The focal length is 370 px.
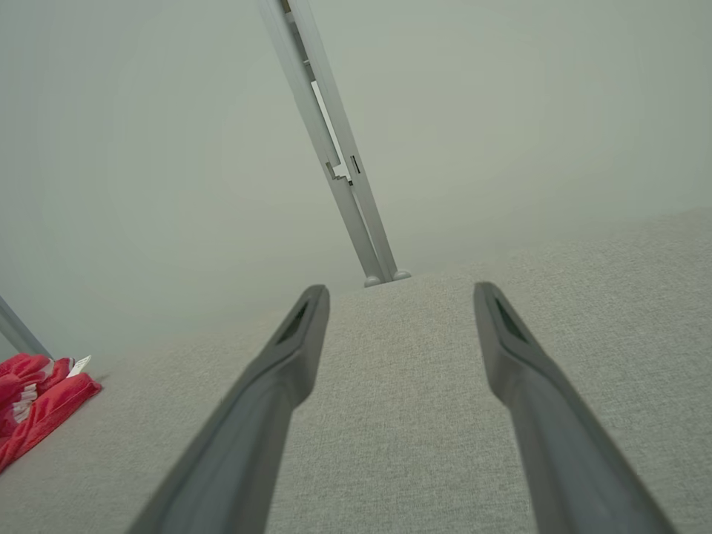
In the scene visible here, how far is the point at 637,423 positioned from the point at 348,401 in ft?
0.674

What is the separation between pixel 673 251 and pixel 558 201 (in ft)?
1.185

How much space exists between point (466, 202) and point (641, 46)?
37.9 cm

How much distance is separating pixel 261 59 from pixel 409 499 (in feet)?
2.310

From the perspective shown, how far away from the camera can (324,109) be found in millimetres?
681

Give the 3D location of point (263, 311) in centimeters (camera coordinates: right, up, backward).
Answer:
(-22.1, -10.9, -91.3)

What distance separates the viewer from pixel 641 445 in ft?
0.641

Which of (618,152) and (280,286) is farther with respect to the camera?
(280,286)

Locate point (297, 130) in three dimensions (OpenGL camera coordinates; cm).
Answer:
(-10.9, 25.8, -70.7)

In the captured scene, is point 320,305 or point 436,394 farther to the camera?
point 436,394

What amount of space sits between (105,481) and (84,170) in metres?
0.720

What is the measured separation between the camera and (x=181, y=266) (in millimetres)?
894

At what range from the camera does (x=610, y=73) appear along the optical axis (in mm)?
568

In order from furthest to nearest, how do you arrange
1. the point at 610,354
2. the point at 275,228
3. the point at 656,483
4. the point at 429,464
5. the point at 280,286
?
the point at 280,286
the point at 275,228
the point at 610,354
the point at 429,464
the point at 656,483

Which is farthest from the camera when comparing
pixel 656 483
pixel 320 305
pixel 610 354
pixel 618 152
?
pixel 618 152

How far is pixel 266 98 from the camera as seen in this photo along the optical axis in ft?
2.265

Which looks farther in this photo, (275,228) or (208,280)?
(208,280)

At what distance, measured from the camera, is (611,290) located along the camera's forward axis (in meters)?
0.315

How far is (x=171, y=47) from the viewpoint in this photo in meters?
0.677

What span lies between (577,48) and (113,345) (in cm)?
127.1

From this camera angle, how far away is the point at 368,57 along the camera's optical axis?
0.624 meters

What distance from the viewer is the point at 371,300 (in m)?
0.456

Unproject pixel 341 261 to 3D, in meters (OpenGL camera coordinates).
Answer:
(-0.030, 0.011, -0.819)
